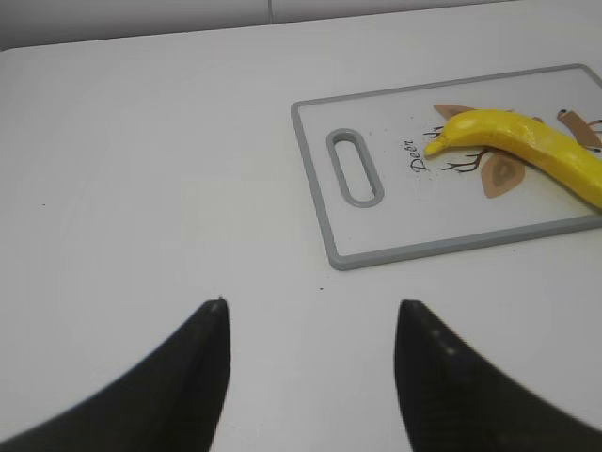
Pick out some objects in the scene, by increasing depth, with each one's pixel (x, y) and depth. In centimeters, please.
white cutting board: [435, 210]; 42.7 cm
yellow banana: [559, 155]; 42.8 cm

